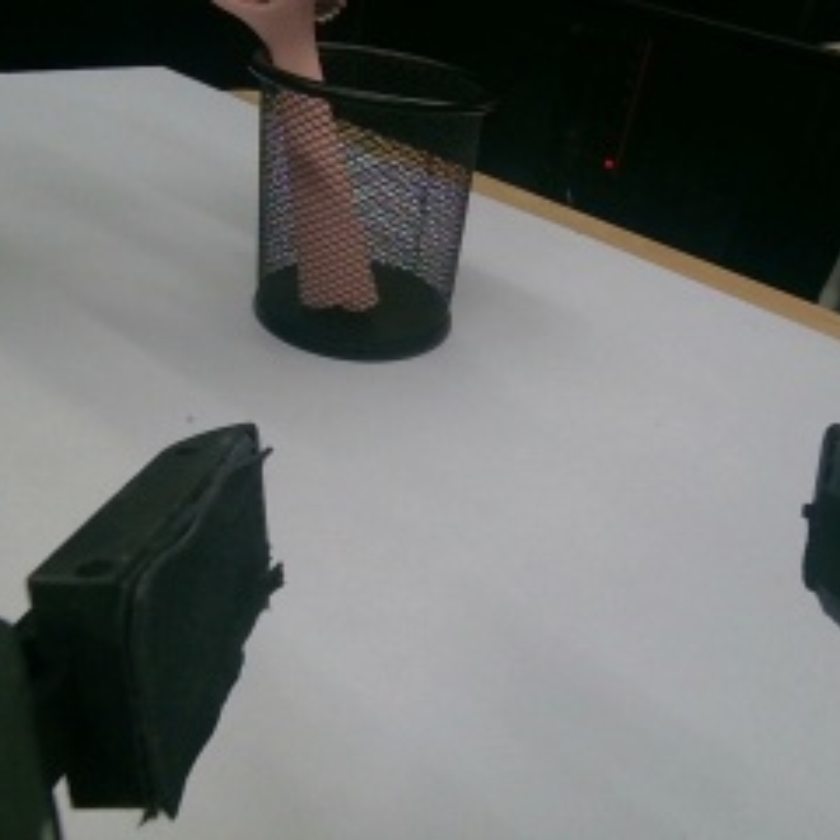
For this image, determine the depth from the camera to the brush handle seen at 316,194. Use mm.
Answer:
265 mm
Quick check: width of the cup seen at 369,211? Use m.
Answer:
0.076 m
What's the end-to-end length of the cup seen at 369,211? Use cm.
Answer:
12.1 cm
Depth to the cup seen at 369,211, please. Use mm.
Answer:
267 mm
